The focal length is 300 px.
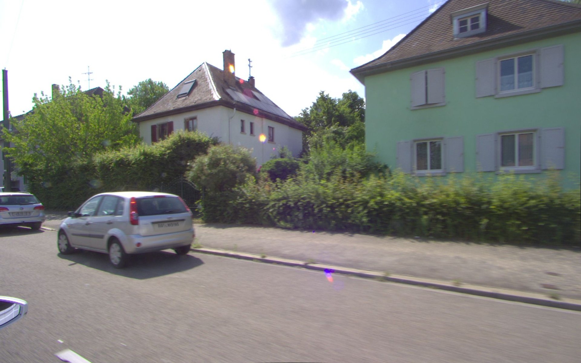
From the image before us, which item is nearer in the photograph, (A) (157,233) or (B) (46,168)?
(A) (157,233)

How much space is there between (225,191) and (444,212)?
9256 millimetres

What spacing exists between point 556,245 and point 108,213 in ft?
32.7

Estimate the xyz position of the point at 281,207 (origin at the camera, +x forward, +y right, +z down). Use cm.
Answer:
(1069, -35, 70)

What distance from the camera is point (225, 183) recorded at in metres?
12.9

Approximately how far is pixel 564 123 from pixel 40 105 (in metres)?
26.8

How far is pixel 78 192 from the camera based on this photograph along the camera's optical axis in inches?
718

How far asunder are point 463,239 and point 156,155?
47.0 feet

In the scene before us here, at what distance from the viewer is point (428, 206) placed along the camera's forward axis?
8092 millimetres

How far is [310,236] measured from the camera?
8.69 meters

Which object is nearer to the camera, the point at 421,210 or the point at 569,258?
the point at 569,258

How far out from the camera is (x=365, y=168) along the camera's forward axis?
14.2 meters

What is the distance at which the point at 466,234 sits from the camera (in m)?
7.86

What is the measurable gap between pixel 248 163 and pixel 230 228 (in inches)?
165

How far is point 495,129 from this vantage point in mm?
12115

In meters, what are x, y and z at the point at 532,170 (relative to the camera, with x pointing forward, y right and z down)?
(11.45, 9.30, -0.61)

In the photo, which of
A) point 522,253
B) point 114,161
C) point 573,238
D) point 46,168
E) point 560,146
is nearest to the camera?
point 522,253

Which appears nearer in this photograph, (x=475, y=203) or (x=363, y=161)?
(x=475, y=203)

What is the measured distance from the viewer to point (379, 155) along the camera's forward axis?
1460cm

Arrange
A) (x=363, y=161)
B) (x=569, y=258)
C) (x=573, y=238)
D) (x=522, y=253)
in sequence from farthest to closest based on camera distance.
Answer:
1. (x=363, y=161)
2. (x=573, y=238)
3. (x=522, y=253)
4. (x=569, y=258)

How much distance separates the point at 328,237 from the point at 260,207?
11.6 ft

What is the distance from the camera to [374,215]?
8.99 metres

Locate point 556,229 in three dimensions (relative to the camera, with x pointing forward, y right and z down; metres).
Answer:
(6.93, 6.20, 0.94)
